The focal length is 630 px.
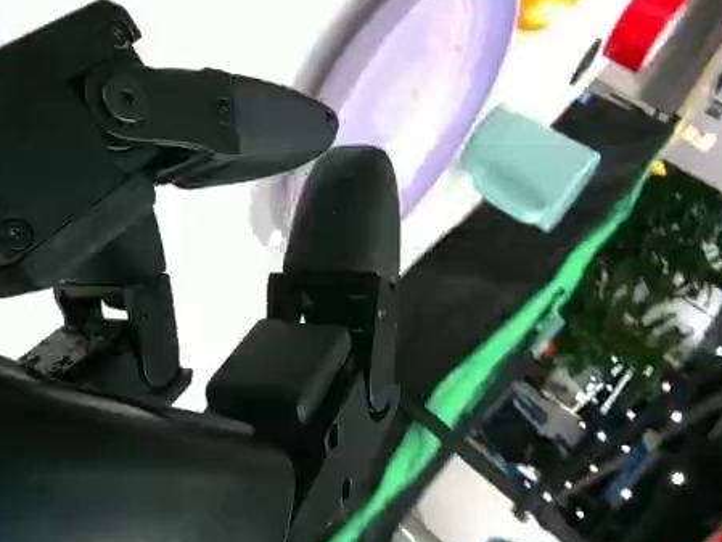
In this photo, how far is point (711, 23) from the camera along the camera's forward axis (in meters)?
1.882

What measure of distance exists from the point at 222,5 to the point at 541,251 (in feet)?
2.969

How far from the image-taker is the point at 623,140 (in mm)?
1149

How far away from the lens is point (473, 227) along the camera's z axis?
1076 millimetres

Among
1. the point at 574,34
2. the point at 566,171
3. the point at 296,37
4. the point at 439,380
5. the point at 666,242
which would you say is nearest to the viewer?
the point at 296,37

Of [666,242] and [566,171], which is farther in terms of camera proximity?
[666,242]

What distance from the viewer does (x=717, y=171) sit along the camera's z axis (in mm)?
2510

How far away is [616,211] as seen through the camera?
112.5cm

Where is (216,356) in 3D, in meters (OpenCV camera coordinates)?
(-0.092, 0.054, 0.393)

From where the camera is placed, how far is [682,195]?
412.2cm

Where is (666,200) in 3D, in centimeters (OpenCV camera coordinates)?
(191.8, -44.1, 416.8)

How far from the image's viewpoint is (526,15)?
16.32 inches

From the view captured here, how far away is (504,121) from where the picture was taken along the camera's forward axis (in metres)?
0.555

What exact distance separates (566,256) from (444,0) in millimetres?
778

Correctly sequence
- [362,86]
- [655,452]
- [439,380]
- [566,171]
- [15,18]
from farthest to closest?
1. [655,452]
2. [439,380]
3. [566,171]
4. [362,86]
5. [15,18]

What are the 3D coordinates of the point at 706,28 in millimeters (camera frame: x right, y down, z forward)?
(966, -681, 1889)

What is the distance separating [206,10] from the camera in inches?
8.45

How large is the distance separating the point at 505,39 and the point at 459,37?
0.105 feet

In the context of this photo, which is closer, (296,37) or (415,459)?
(296,37)

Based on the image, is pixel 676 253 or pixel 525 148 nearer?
pixel 525 148

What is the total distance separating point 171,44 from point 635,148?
42.71 inches

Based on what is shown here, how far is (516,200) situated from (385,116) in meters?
0.196

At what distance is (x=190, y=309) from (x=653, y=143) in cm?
104.4
